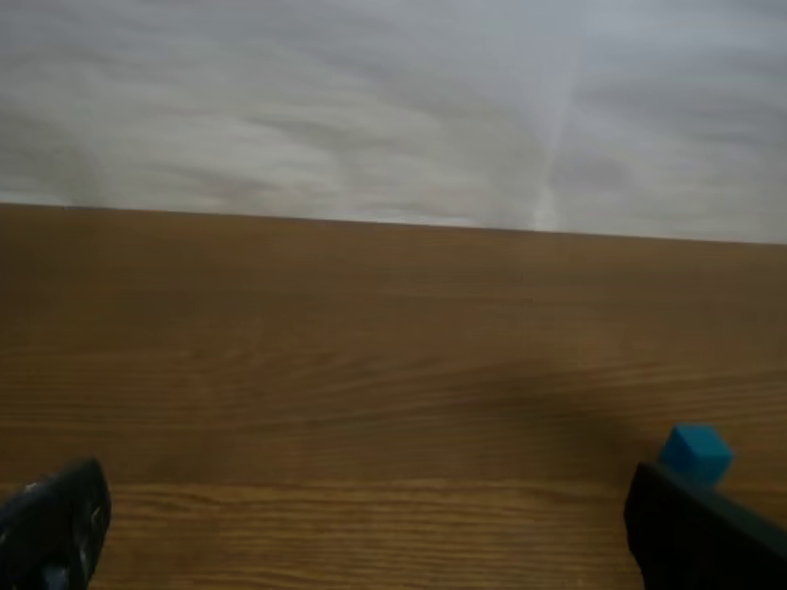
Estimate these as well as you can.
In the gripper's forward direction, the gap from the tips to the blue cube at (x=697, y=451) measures 18.7 cm.
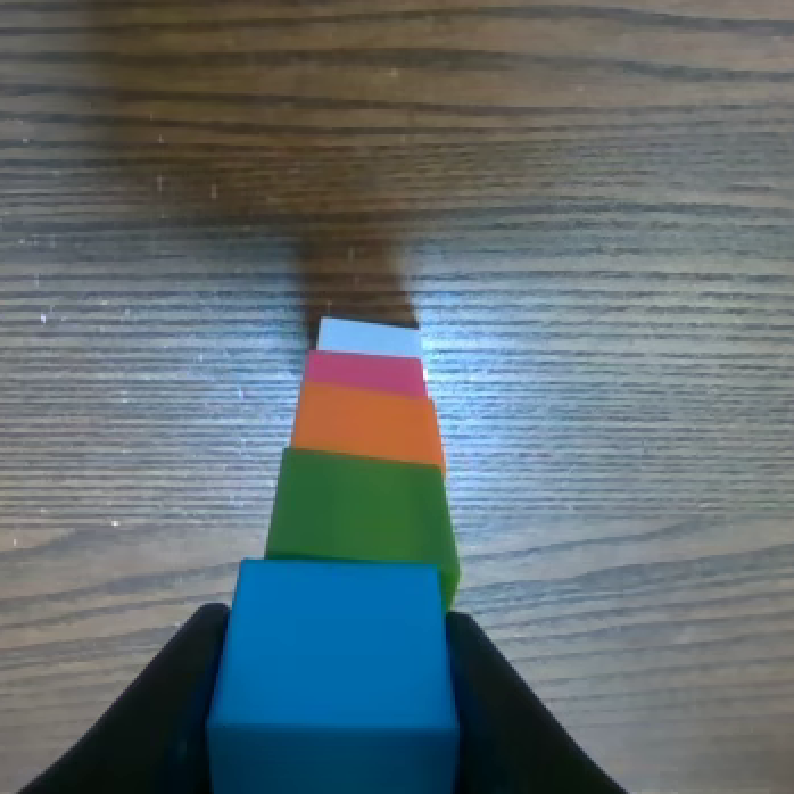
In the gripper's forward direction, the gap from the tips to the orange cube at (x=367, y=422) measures 3.9 cm.
